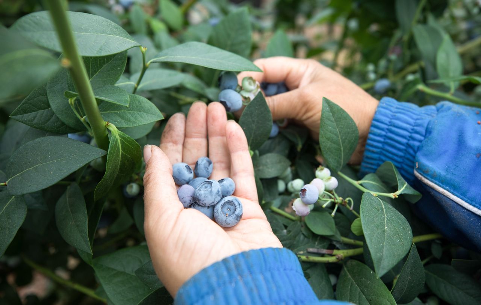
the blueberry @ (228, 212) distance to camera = 11 inches
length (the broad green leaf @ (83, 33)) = 3 inches
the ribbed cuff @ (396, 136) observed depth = 14 inches
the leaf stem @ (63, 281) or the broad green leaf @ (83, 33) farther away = the leaf stem
